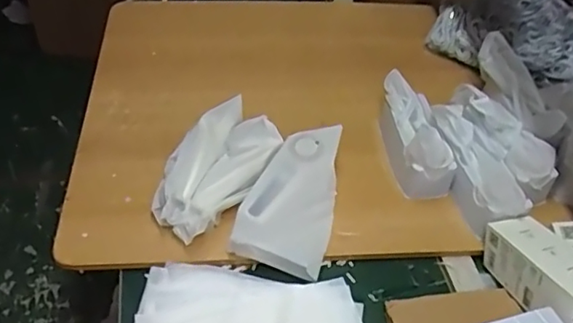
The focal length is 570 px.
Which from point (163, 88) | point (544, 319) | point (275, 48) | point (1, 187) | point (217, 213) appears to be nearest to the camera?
point (544, 319)

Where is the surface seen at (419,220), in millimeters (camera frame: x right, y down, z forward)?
(180, 80, 774)

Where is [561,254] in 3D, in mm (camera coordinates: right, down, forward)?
(310, 105, 642)

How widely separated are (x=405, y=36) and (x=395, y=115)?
0.30m

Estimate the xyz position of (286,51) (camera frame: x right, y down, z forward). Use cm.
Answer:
(0.1, -19.1, 98.9)

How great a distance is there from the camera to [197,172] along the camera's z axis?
741mm

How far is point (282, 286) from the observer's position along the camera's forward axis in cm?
68.9

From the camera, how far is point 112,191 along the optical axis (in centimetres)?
76.8

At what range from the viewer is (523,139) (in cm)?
81.0

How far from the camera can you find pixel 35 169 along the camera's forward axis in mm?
1741

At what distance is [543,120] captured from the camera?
82.8cm

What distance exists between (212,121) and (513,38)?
53.5 cm

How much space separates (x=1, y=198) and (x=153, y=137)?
3.381 feet

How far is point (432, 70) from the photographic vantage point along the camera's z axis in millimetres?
1034

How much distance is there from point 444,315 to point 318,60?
0.51 m

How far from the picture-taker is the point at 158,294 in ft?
2.19

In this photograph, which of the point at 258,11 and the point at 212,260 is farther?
the point at 258,11

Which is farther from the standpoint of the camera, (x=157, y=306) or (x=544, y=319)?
(x=157, y=306)

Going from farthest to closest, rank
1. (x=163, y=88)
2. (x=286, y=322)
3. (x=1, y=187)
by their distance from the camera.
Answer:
(x=1, y=187)
(x=163, y=88)
(x=286, y=322)

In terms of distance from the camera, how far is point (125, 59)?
913mm

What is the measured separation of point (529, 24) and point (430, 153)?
1.205 ft

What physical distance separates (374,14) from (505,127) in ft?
1.37

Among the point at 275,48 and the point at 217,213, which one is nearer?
the point at 217,213
